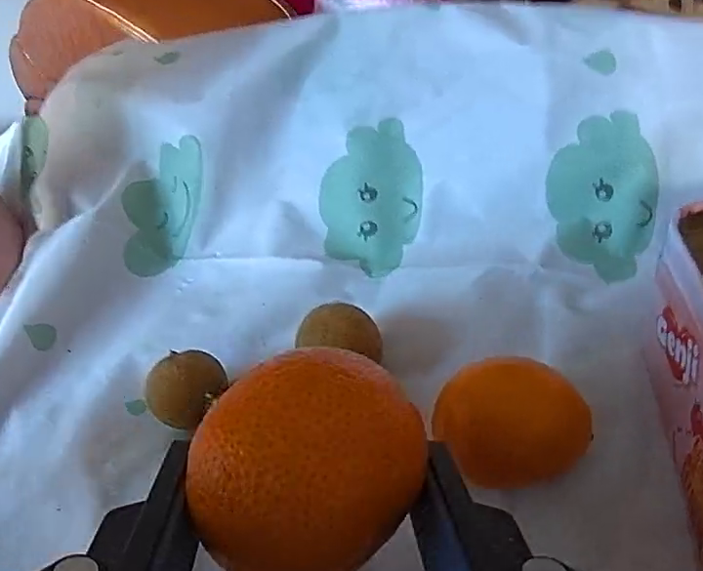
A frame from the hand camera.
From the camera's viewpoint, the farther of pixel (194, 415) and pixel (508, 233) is pixel (508, 233).
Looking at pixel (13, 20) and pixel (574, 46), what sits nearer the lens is pixel (574, 46).
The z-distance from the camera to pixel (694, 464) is 5.0 inches.
